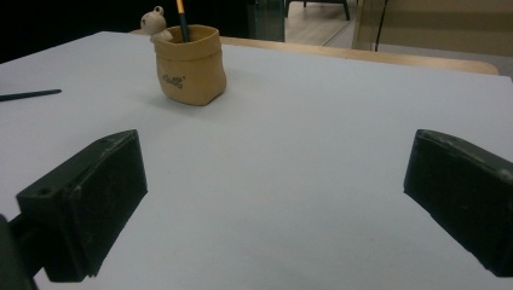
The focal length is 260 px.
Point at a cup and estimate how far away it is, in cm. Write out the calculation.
Position in the image: (191, 74)
Endpoints: (158, 69), (222, 62)
Span in the image = sqrt((222 - 158)^2 + (69 - 62)^2) = 64 px
Real span ≈ 7.7 cm
Distance from the camera = focal length * real span / span in the image = 260 * 7.7 / 64 = 31.3 cm
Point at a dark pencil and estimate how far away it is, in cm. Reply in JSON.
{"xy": [44, 93], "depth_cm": 38.2}
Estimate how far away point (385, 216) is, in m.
0.179
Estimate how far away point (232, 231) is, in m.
0.181
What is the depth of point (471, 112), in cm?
26.4
